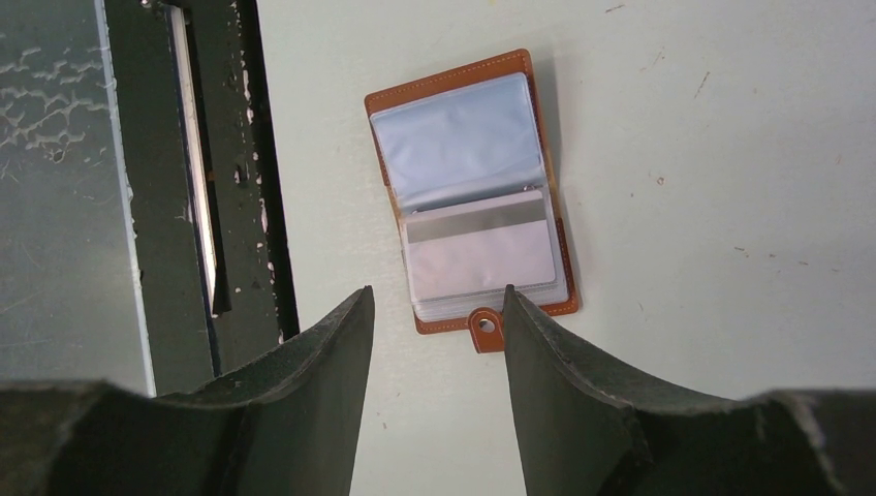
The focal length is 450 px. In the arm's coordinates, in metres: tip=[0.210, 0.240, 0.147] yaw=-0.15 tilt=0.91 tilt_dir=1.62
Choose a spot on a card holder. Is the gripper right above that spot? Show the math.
Card holder: at (466, 169)
Spot straight below the gripper: (488, 275)
Error right in the picture: about -0.013 m
Error up in the picture: about 0.063 m
Picture right, in the arm's axes = (cos(yaw), sin(yaw)) = (cos(-0.15), sin(-0.15)) = (0.989, -0.149)
Picture up, in the arm's axes = (-sin(yaw), cos(yaw)) = (0.149, 0.989)
Move = error right * picture right + error up * picture up = -0.013 * (0.989, -0.149) + 0.063 * (0.149, 0.989) = (-0.003, 0.064) m
Target = tip + move = (0.210, 0.240) + (-0.003, 0.064) = (0.207, 0.304) m
Length of the move = sqrt((-0.003)^2 + 0.064^2) = 0.064 m
Lined up (within 0.02 m)? 0.064 >= 0.02, so no
